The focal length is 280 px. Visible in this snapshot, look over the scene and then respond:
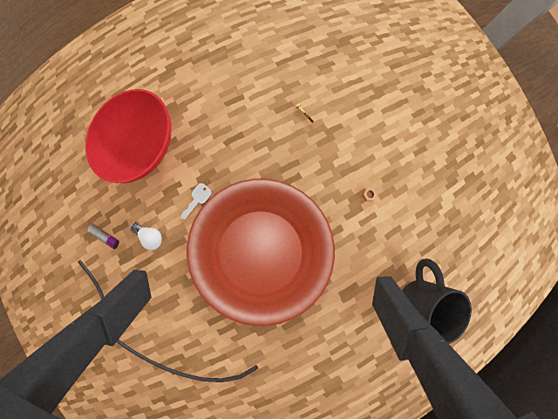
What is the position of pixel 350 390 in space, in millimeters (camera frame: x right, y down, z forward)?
(103, 259, 327)

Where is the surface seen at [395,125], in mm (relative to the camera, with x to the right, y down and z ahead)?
(168, -121, 361)

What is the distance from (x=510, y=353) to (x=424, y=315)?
0.45 meters

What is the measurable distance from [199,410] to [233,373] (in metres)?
0.09

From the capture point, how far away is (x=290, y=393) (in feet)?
1.06

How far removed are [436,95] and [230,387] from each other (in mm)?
536

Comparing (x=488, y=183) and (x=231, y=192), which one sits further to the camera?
(x=488, y=183)

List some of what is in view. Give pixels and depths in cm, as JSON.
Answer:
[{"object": "mug", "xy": [447, 310], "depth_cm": 30.5}, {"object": "bowl", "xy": [128, 136], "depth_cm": 33.9}, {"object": "nut", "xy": [372, 195], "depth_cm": 34.7}, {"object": "bulb", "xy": [146, 236], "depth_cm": 30.7}, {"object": "key", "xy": [197, 198], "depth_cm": 33.8}, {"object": "bolt", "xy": [303, 112], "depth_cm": 35.0}]

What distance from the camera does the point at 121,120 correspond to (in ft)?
1.08

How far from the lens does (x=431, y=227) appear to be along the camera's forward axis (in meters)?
0.35

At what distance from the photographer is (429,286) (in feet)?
0.98

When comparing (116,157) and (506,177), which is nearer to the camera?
(116,157)

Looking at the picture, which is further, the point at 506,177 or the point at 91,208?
the point at 506,177

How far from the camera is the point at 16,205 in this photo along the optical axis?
12.81 inches

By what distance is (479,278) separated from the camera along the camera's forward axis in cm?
34.8

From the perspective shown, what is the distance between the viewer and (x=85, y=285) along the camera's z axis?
12.73 inches

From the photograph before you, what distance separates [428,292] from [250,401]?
0.28 meters

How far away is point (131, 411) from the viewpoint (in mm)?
308
